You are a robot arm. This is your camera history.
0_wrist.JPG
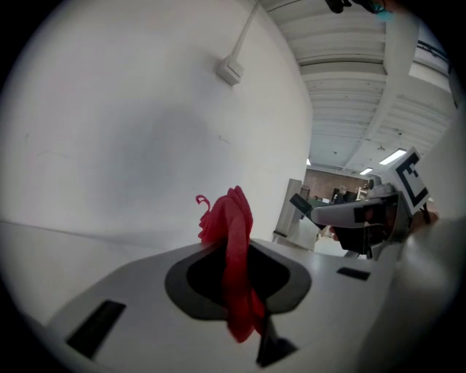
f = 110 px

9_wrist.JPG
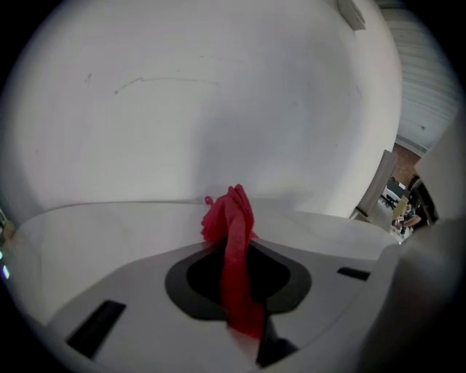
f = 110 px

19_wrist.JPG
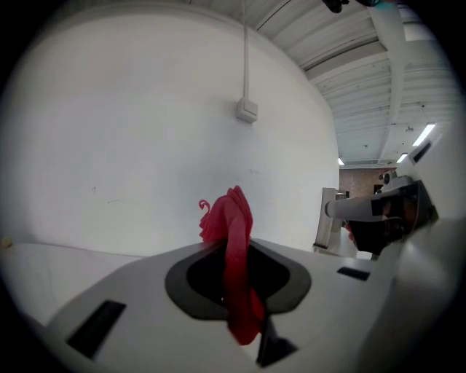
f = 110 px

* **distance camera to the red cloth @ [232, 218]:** 10.3 cm.
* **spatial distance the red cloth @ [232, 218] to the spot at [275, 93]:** 79.1 cm.
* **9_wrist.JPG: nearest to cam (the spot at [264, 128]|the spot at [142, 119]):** The spot at [142, 119].
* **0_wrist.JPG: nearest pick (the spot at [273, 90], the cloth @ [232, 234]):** The cloth @ [232, 234].
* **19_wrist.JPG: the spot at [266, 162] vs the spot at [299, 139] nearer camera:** The spot at [266, 162].
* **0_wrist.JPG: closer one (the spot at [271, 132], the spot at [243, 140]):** The spot at [243, 140].
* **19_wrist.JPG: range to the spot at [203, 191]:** 36.6 cm.
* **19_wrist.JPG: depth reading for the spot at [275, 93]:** 53.3 cm.
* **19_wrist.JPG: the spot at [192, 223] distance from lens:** 35.0 cm.
